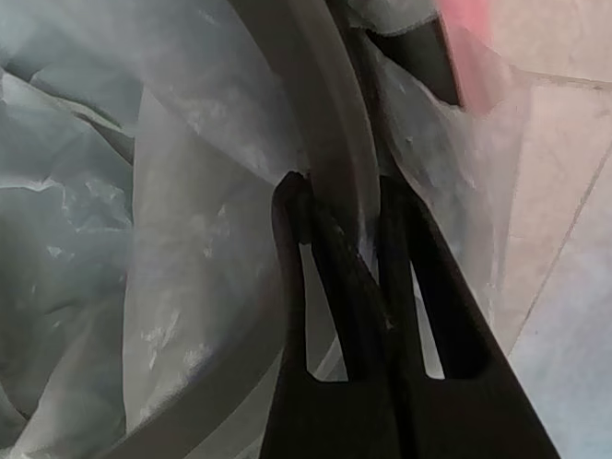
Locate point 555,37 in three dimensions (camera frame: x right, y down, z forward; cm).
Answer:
(16.4, -12.6, 38.0)

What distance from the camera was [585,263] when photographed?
0.510 meters

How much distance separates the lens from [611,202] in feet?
1.555

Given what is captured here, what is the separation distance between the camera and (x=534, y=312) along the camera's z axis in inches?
21.26

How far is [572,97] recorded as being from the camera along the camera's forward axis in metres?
0.410

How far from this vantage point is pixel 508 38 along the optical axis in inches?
14.83

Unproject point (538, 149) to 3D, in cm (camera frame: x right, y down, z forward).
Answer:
(17.3, -5.9, 43.4)

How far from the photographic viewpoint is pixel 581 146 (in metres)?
0.436

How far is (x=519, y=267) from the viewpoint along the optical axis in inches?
19.80

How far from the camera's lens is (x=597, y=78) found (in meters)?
0.403

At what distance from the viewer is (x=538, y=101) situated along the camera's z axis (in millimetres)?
408

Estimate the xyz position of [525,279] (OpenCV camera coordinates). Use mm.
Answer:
(193, 44, 513)
